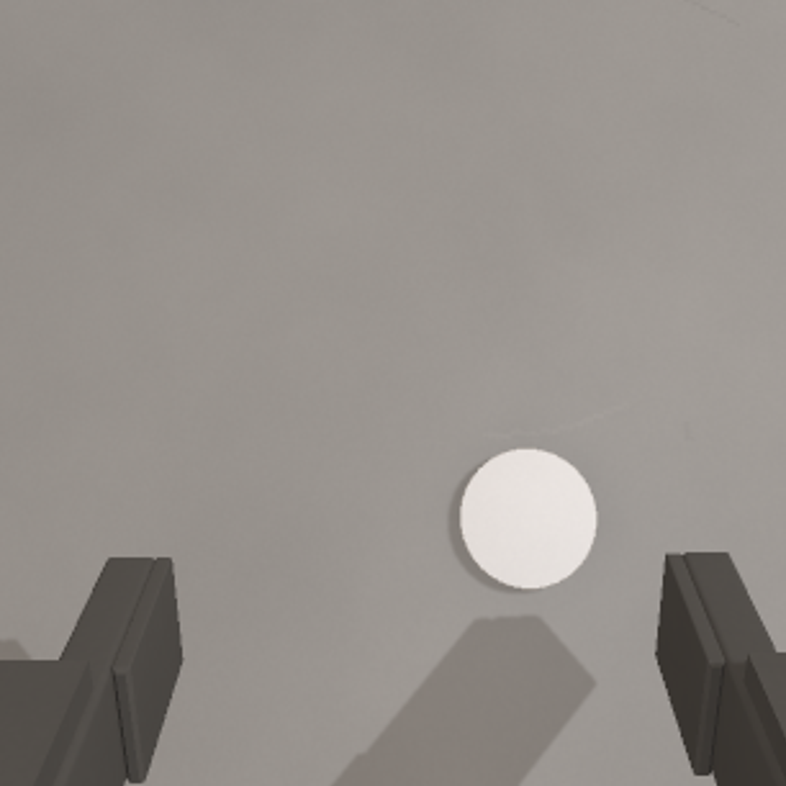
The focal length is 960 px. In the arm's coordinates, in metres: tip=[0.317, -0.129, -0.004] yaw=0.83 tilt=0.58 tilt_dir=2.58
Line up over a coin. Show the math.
Coin: at (527, 517)
Going straight down, the gripper lands at: (436, 587)
Error right in the image ≈ 0.015 m
Error up in the image ≈ 0.011 m
Image right, in the arm's axes = (cos(yaw), sin(yaw)) = (cos(0.83), sin(0.83)) = (0.675, 0.738)
Image up, in the arm's axes = (-sin(yaw), cos(yaw)) = (-0.738, 0.675)
Move = error right * image right + error up * image up = 0.015 * (0.675, 0.738) + 0.011 * (-0.738, 0.675) = (0.002, 0.018) m
Goal = tip + move = (0.317, -0.129) + (0.002, 0.018) = (0.319, -0.111) m
Distance to move = sqrt(0.002^2 + 0.018^2) = 0.018 m
Already lined up (within 0.02 m)? 0.018 < 0.02, so yes
